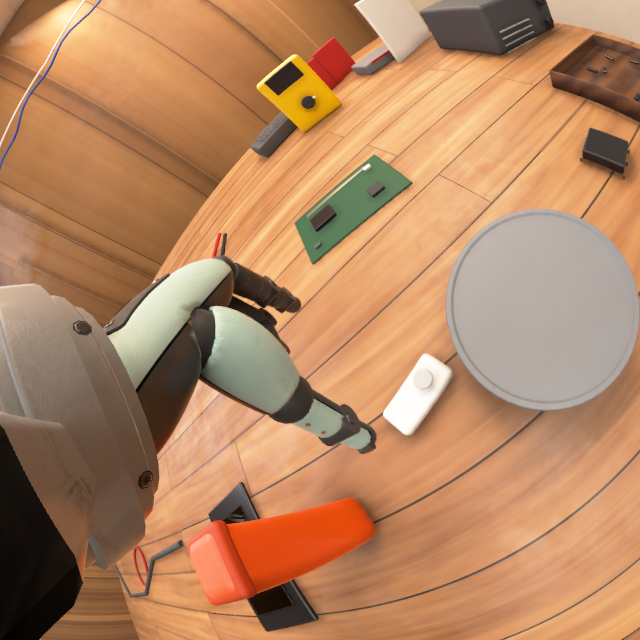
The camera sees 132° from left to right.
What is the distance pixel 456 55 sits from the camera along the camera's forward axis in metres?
0.397

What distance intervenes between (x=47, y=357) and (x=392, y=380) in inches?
11.45

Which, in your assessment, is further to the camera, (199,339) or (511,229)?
(511,229)

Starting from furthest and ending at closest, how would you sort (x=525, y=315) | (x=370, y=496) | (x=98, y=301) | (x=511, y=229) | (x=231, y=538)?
(x=98, y=301) → (x=370, y=496) → (x=511, y=229) → (x=525, y=315) → (x=231, y=538)

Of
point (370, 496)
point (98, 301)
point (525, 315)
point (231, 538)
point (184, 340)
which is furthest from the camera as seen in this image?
point (98, 301)

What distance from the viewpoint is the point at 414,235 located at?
32.9 centimetres

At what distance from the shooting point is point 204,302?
0.265 feet

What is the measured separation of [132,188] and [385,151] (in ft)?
4.343

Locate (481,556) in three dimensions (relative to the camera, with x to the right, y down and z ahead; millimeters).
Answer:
(146, 214, 156)

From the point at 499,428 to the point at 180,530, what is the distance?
63.4cm

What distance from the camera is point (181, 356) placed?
0.203ft

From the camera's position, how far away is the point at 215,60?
825 millimetres

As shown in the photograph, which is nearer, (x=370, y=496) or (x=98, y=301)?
(x=370, y=496)

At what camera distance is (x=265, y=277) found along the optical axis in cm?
14.9

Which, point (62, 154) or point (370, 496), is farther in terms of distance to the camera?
point (62, 154)

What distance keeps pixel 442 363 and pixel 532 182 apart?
0.251 m

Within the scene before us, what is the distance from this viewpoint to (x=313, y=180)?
0.530 metres

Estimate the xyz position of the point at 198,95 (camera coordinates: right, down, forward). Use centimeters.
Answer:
(-57.4, -106.1, 92.3)

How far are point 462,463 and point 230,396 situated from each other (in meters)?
0.230

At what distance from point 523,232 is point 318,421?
0.231 meters

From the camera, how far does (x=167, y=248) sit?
1409 mm

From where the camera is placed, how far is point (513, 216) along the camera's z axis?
19.8cm

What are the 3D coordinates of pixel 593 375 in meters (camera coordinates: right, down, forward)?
(0.192, 0.039, 0.125)
